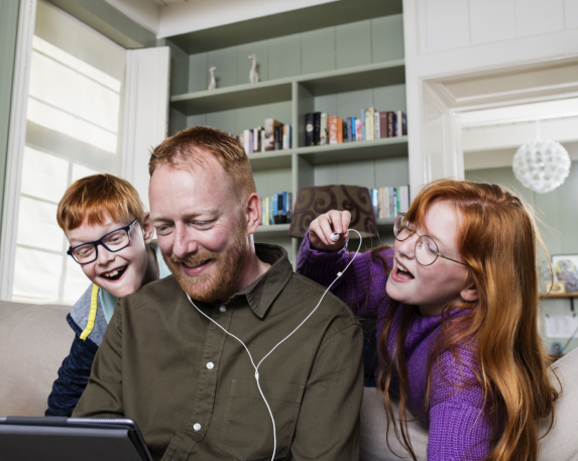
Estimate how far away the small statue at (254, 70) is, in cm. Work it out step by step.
Opposite edges: (252, 53), (254, 83)
Actual size ≈ 22.3 cm
Apparent size = √((254 − 252)² + (83 − 53)²) = 30 px
Focal length ≈ 520 px
Distance from the camera = focal length × actual size ÷ apparent size = 520 × 22.3 ÷ 30 = 386.5 cm
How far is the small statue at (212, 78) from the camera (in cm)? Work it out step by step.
Opposite edges: (212, 66), (212, 89)
Actual size ≈ 18.1 cm
Apparent size = 89 − 66 = 23 px
Distance from the camera = focal length × actual size ÷ apparent size = 520 × 18.1 ÷ 23 = 409.2 cm
